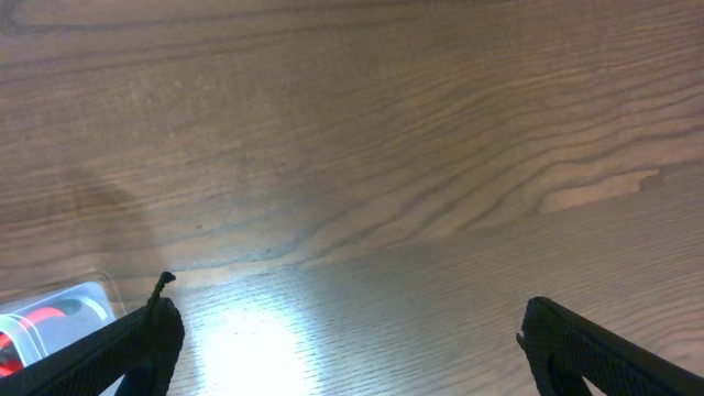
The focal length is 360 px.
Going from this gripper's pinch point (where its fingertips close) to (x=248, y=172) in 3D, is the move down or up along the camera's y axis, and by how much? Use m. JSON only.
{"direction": "up", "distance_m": 0.056}

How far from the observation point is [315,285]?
31.7cm

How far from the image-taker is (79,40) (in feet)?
0.924

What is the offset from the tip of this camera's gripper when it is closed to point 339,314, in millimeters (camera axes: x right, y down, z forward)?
(-8, 71, 226)

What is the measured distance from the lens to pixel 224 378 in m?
0.319

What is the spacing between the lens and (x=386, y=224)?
31.6 cm

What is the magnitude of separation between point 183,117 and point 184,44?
0.192ft

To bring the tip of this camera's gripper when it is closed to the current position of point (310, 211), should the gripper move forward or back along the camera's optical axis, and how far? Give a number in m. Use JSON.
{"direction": "forward", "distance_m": 0.215}

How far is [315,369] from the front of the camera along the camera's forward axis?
0.324 m

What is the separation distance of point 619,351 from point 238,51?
0.306m

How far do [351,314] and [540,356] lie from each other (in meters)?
0.248

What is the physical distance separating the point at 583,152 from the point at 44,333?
499 mm

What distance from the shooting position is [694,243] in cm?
34.3

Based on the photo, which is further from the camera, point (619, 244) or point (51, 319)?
point (619, 244)

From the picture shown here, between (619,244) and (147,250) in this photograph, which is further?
(619,244)

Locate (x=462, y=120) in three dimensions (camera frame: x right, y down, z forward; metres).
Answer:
(0.100, -0.067, 0.313)

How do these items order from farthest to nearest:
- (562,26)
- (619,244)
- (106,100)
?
(619,244), (562,26), (106,100)

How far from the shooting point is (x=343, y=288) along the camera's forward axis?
0.319 metres

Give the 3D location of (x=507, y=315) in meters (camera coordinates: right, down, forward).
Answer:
(0.150, 0.112, 0.334)

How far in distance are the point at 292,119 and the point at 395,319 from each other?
0.201m

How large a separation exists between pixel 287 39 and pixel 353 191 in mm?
139

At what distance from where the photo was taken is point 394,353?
329 mm

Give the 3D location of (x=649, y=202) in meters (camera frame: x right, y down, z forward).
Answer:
(0.285, 0.006, 0.335)

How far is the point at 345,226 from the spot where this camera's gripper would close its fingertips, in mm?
219

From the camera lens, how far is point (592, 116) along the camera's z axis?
1.057 feet

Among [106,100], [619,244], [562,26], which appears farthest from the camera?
[619,244]

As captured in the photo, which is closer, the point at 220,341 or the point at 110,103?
the point at 110,103
